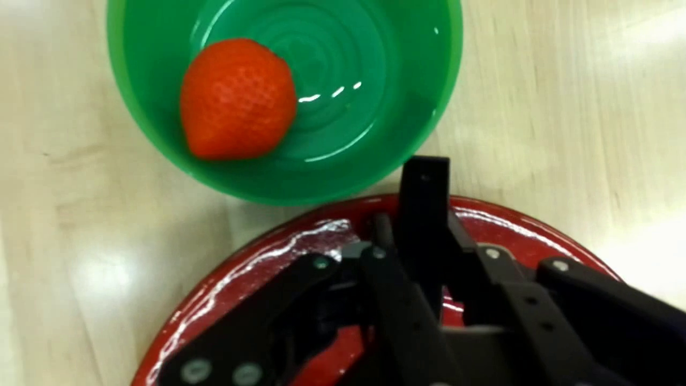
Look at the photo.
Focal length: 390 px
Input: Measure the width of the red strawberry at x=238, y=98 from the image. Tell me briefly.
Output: About 0.043 m, judging by the image.
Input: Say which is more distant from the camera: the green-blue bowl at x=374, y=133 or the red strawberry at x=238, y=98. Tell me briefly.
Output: the green-blue bowl
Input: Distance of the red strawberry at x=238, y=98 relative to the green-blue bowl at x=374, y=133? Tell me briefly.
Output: Close to 0.067 m.
